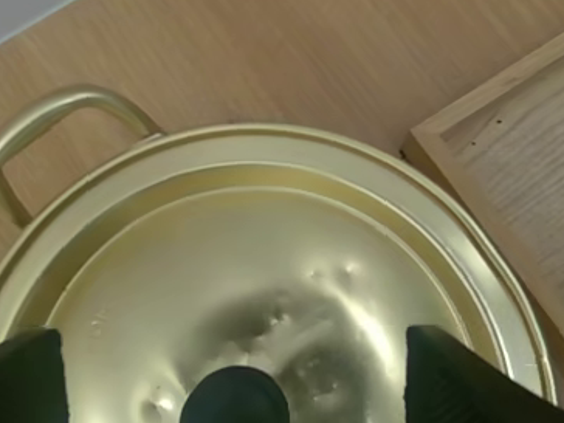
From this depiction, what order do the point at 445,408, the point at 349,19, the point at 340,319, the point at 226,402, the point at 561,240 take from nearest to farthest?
the point at 445,408 → the point at 226,402 → the point at 340,319 → the point at 561,240 → the point at 349,19

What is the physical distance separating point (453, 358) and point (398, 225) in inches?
3.43

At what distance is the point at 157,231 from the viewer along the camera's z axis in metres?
0.19

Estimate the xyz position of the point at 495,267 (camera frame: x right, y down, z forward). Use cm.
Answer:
(6.1, 1.6, 17.1)

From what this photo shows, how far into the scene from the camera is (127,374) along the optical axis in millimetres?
172

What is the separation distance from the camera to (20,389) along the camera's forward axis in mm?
101

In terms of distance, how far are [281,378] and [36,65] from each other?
19.5 centimetres

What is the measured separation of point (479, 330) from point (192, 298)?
83mm

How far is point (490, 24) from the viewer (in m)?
0.27

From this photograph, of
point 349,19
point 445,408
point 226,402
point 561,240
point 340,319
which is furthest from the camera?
point 349,19

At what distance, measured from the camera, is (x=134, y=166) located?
0.603 ft

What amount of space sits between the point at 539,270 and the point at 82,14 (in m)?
0.23

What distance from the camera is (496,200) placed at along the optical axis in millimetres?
243

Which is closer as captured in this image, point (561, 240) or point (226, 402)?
point (226, 402)

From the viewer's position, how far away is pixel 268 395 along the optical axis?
156 mm

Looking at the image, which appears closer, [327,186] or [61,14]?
[327,186]

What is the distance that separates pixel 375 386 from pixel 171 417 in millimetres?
57

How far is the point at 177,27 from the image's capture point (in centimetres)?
27.8

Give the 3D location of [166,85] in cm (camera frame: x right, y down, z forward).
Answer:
(-5.2, -5.7, 27.2)

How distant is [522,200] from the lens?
0.794 ft

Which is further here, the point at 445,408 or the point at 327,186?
the point at 327,186

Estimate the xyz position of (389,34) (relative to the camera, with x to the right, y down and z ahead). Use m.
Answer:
(0.049, -0.080, 0.272)

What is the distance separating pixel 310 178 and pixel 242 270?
34mm
